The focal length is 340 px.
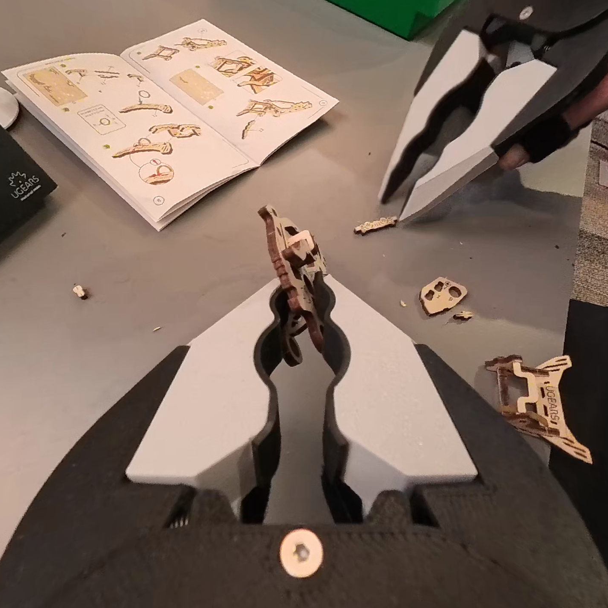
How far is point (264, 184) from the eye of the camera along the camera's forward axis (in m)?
0.245

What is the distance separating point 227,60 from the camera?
29.6 cm

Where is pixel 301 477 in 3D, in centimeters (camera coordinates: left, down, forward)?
(0.2, 8.4, 16.1)

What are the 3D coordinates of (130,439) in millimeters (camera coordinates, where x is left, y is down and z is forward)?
(35, 28, 68)

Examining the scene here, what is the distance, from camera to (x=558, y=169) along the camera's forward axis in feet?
0.950

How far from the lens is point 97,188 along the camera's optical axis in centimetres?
22.8

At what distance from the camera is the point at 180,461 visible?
0.064 meters

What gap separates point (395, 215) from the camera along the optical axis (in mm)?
245

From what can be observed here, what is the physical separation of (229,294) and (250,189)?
0.084m

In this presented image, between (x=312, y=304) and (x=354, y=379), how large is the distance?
48mm

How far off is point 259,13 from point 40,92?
223 mm

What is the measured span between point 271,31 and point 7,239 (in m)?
0.292

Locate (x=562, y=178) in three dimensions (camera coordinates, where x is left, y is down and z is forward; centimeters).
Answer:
(-21.0, -10.0, 28.4)

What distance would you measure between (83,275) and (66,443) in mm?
92

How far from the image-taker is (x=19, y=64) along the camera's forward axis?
27.3 centimetres

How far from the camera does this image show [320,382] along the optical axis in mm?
184

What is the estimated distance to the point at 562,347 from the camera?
211mm
